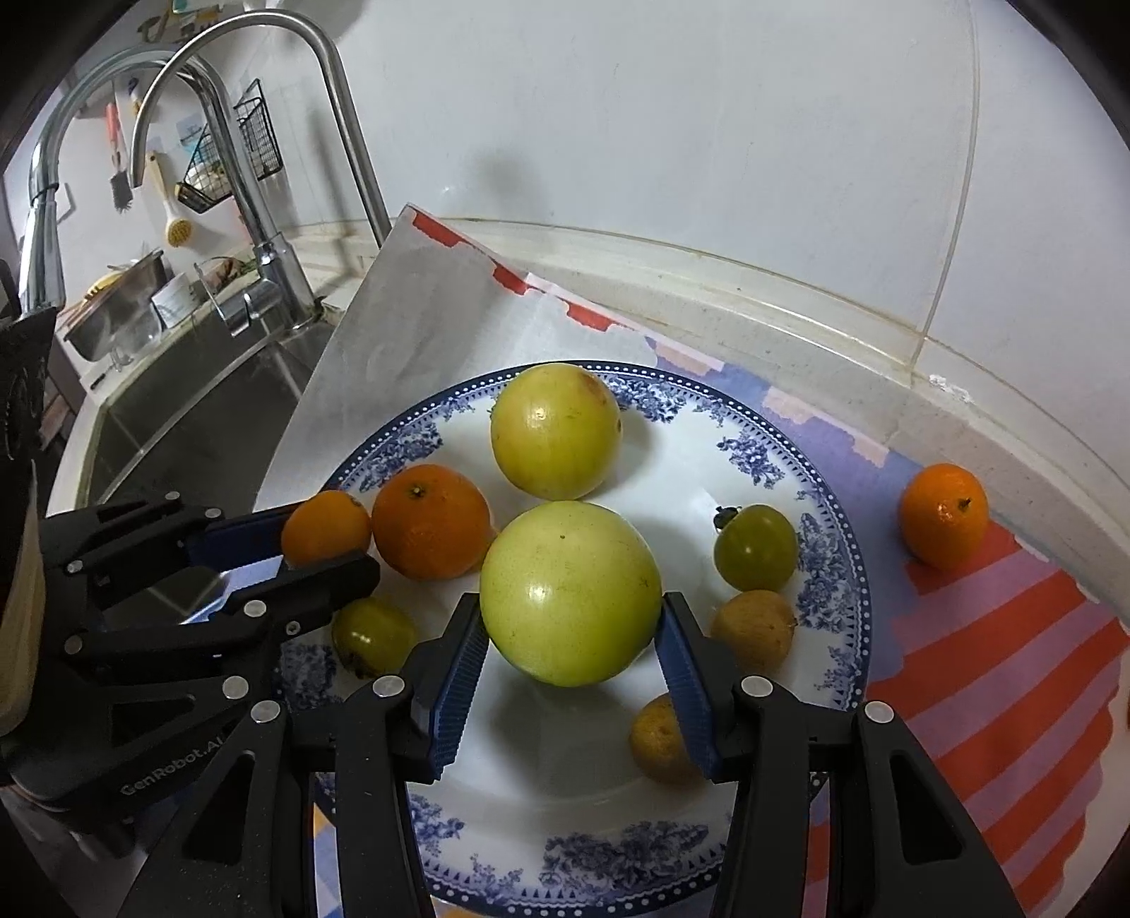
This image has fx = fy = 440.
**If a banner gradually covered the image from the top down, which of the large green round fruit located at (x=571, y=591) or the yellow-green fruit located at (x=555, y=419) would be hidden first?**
the yellow-green fruit

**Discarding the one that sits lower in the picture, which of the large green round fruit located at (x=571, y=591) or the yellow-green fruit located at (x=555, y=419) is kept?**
the yellow-green fruit

